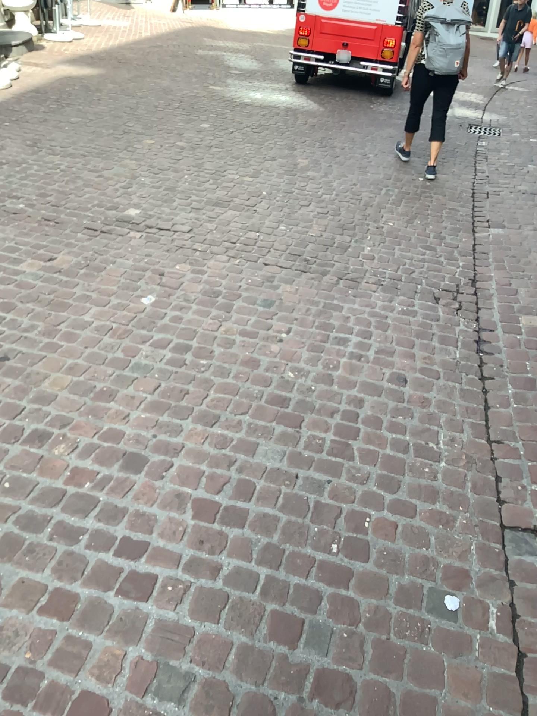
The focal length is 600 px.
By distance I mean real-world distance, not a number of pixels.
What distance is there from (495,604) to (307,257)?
90.9 inches

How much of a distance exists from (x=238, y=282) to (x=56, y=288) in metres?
0.93

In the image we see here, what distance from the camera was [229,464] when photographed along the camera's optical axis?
207cm

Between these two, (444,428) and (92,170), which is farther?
(92,170)

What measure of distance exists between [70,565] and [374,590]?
2.82 feet

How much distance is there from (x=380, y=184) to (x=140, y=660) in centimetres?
423

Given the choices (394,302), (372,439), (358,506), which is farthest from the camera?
(394,302)

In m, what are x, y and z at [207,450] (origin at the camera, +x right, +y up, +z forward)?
(-0.21, -0.35, 2.12)

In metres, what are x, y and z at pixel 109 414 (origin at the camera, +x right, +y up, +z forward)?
(-0.59, -0.24, 2.24)

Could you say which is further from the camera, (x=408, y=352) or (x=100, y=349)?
(x=408, y=352)

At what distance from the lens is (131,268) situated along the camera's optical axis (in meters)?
3.26

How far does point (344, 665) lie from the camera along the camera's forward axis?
1506mm

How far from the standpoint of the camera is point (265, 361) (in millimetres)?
2623

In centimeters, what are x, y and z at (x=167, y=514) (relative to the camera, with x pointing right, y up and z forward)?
(-31, -51, 186)

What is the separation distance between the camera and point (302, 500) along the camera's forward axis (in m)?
1.96

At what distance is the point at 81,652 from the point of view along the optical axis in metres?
1.49

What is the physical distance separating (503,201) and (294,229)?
6.31 ft

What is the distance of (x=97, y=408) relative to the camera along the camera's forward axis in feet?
7.43

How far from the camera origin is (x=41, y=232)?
3574 mm

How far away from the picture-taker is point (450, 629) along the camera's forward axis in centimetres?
161

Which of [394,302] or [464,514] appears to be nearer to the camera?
[464,514]

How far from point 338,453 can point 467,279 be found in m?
1.79

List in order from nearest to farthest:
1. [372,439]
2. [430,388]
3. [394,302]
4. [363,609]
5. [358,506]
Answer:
1. [363,609]
2. [358,506]
3. [372,439]
4. [430,388]
5. [394,302]
